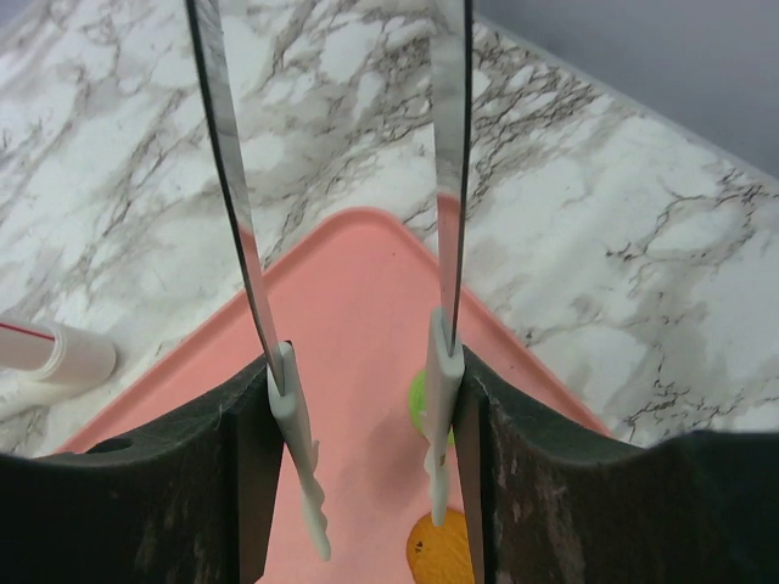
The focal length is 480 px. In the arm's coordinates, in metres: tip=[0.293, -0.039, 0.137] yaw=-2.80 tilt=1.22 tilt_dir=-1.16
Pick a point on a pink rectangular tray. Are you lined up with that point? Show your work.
Pink rectangular tray: pixel (353, 292)
Going straight down, the gripper lands at: (426, 402)
Gap right in the picture ≈ -0.042 m
Gap up in the picture ≈ 0.067 m
Picture right, in the arm's axes = (cos(yaw), sin(yaw)) = (cos(-2.80), sin(-2.80)) = (-0.942, -0.335)
Picture up, in the arm's axes = (-sin(yaw), cos(yaw)) = (0.335, -0.942)
Move = gap right × picture right + gap up × picture up = -0.042 × (-0.942, -0.335) + 0.067 × (0.335, -0.942) = (0.062, -0.049) m
New position = tip + move = (0.293, -0.039) + (0.062, -0.049) = (0.355, -0.088) m
Distance to move = √(0.062² + (-0.049)²) = 0.079 m
Lined up (within 0.02 m)? 0.079 ≥ 0.02, so no
